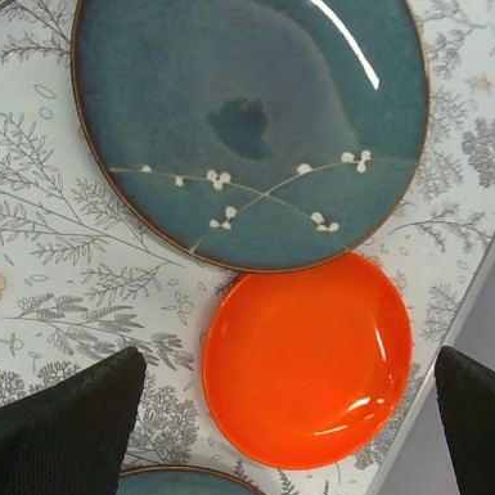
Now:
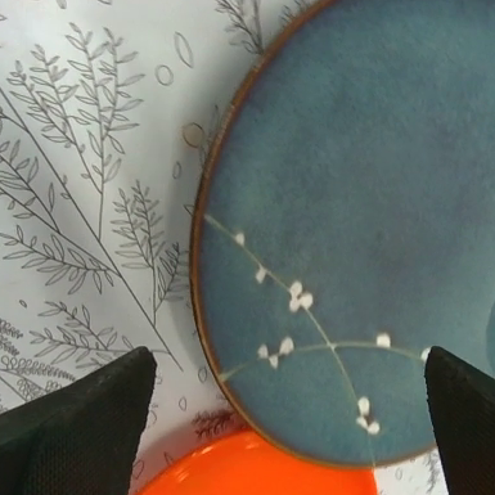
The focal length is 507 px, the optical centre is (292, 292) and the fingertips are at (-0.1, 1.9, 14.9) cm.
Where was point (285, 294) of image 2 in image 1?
[206, 183]
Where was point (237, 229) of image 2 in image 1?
[140, 165]
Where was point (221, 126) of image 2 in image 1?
[80, 119]
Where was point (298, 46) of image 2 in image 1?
[88, 41]
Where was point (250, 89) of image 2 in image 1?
[79, 87]
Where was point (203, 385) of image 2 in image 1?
[205, 268]
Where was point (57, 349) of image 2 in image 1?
[105, 295]
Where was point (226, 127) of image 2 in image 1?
[83, 117]
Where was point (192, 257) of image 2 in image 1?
[122, 198]
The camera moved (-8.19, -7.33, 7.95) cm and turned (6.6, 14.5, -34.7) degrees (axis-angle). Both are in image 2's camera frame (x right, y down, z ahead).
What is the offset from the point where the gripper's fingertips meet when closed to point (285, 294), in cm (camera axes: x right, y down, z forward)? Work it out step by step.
In image 1: (206, 183)
Lens distortion: small
With the camera's turn undone = (206, 183) rotated by (-6.6, -14.5, 34.7) degrees = (143, 166)
Disparity in x = 143 - 285 = -142 px
Pixels from centre = 143 - 292 = -149 px
Depth = (focal length * move right - pixels from centre * move ahead) / disparity = (507 * (-8.19) - (-149) * 7.95) / (-142) = (-4152.33 - (-1184.55)) / (-142) = -2967.78 / (-142) = 20.9 cm
Right of the camera = (x - centre x) * depth / focal length = (285 - 292) * 20.9 / 507 = -0.3 cm
Down from the camera = (y - centre y) * depth / focal length = (294 - 292) * 20.9 / 507 = 0.1 cm
From the fingertips = (right, down, depth) - fingertips = (-0.3, 0.1, 20.9) - (-0.1, 1.9, 14.9) = (-0.2, -1.8, 6.0) cm
Between the fingers? no
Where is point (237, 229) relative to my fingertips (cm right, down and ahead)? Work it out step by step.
In image 1: (140, 165)
Lens distortion: small
With the camera's turn undone = (140, 165) rotated by (-6.6, -14.5, 34.7) degrees = (95, 108)
Disparity in x = 95 - 237 = -142 px
Pixels from centre = 95 - 292 = -197 px
Depth = (focal length * move right - pixels from centre * move ahead) / disparity = (507 * (-8.19) - (-197) * 7.95) / (-142) = (-4152.33 - (-1566.15)) / (-142) = -2586.18 / (-142) = 18.2 cm
Right of the camera = (x - centre x) * depth / focal length = (237 - 292) * 18.2 / 507 = -2.0 cm
Down from the camera = (y - centre y) * depth / focal length = (229 - 292) * 18.2 / 507 = -2.3 cm
From the fingertips = (right, down, depth) - fingertips = (-2.0, -2.3, 18.2) - (-0.1, 1.9, 14.9) = (-1.9, -4.2, 3.3) cm
Between the fingers? no
